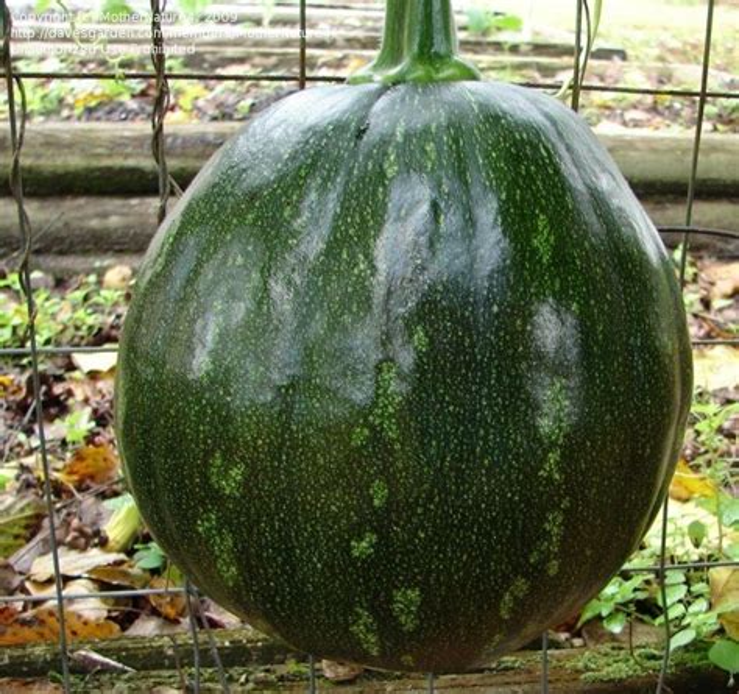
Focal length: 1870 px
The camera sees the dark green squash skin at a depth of 66.3 centimeters.
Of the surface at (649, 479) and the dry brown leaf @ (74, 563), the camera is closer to the surface at (649, 479).
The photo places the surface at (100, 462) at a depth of 121.1 centimeters.
